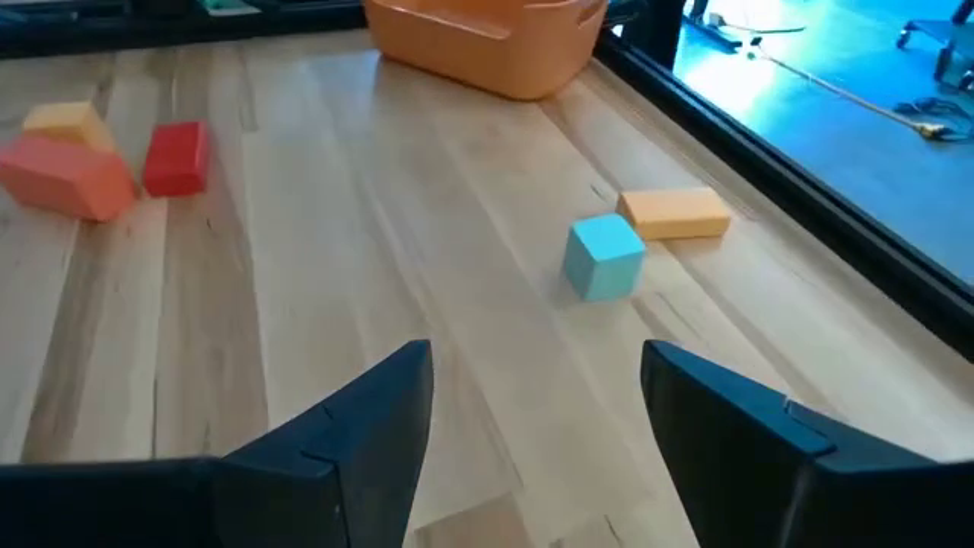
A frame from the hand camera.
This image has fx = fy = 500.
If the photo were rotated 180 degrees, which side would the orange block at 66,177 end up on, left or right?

Right

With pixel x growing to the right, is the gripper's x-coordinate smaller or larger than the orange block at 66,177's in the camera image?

Larger

